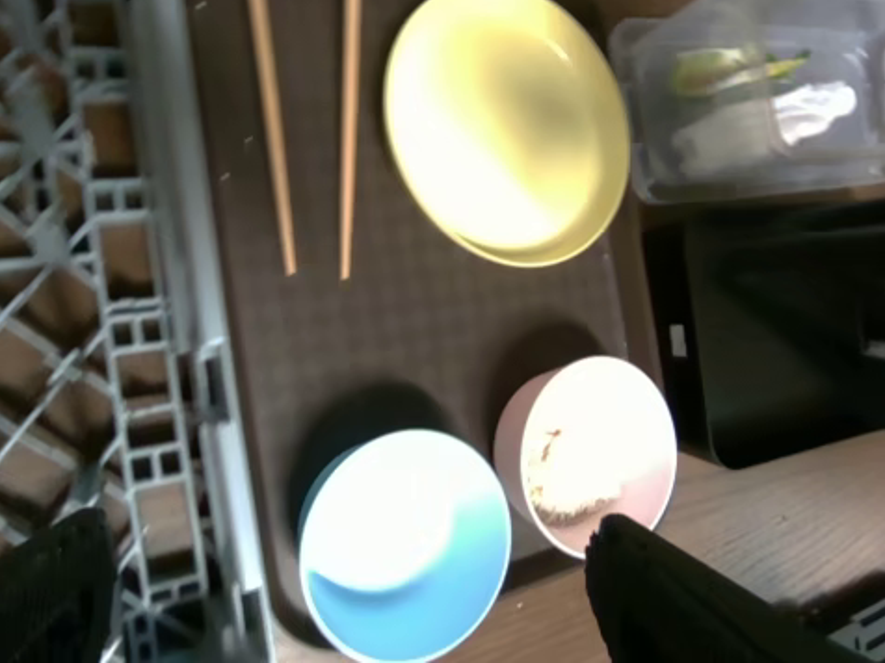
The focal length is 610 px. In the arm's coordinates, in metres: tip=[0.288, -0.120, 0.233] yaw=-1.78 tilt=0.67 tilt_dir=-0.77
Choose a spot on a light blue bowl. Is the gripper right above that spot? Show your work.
Light blue bowl: pixel (406, 515)
Going straight down, the gripper lands at: (176, 435)
Offset right in the image ≈ 0.133 m
Offset up in the image ≈ -0.049 m
Image right, in the arm's axes = (cos(yaw), sin(yaw)) = (cos(-1.78), sin(-1.78)) = (-0.208, -0.978)
Image up, in the arm's axes = (-sin(yaw), cos(yaw)) = (0.978, -0.208)
Move = offset right × image right + offset up × image up = 0.133 × (-0.208, -0.978) + (-0.049) × (0.978, -0.208) = (-0.076, -0.120) m
Goal = tip + move = (0.288, -0.120) + (-0.076, -0.120) = (0.212, -0.240) m
Distance to move = √((-0.076)² + (-0.120)²) = 0.142 m
Lined up (within 0.02 m)? 0.142 ≥ 0.02, so no
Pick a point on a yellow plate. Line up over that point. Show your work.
Yellow plate: pixel (504, 112)
Going straight down, the gripper lands at: (176, 435)
Offset right in the image ≈ 0.202 m
Offset up in the image ≈ 0.209 m
Image right, in the arm's axes = (cos(yaw), sin(yaw)) = (cos(-1.78), sin(-1.78)) = (-0.208, -0.978)
Image up, in the arm's axes = (-sin(yaw), cos(yaw)) = (0.978, -0.208)
Move = offset right × image right + offset up × image up = 0.202 × (-0.208, -0.978) + 0.209 × (0.978, -0.208) = (0.162, -0.241) m
Goal = tip + move = (0.288, -0.120) + (0.162, -0.241) = (0.450, -0.361) m
Distance to move = √(0.162² + (-0.241)²) = 0.290 m
Lined up to begin with (within 0.02 m)? 0.290 ≥ 0.02, so no
